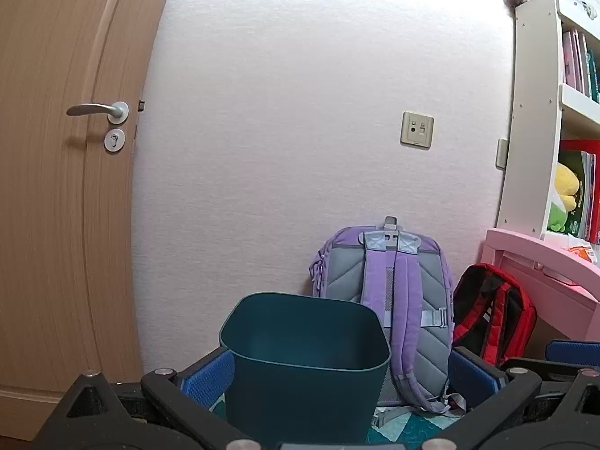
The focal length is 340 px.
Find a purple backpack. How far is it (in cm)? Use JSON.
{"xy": [390, 269], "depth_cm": 74.3}
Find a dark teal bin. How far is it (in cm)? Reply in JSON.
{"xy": [326, 338], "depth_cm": 57.9}
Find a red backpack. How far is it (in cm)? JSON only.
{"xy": [495, 314], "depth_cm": 71.9}
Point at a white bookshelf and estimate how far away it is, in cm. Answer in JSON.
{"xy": [549, 108], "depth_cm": 63.3}
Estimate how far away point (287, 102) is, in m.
0.717
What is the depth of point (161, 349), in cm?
83.6
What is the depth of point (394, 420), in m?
0.677
